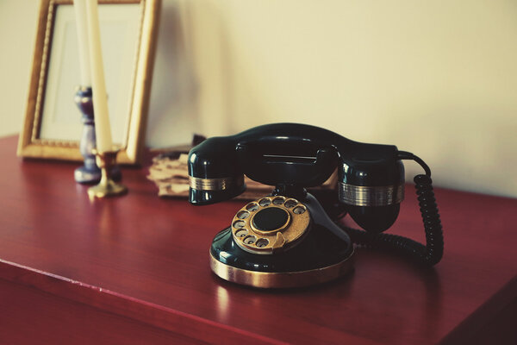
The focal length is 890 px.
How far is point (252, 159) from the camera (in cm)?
92.7
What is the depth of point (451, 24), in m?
1.122
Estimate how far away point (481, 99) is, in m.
1.124
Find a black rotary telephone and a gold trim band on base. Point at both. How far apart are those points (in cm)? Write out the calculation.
Black rotary telephone: at (295, 213), depth ≈ 88.6 cm
Gold trim band on base: at (282, 275), depth ≈ 84.3 cm
Gap in the image plane ≈ 5.9 cm
Depth gap = 88.6 - 84.3 = 4.3 cm
Straight-line distance = sqrt(gap in the image plane^2 + depth gap^2) = sqrt(5.9^2 + 4.3^2) = 7.3 cm
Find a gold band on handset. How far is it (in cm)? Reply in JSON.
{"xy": [370, 195], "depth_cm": 85.9}
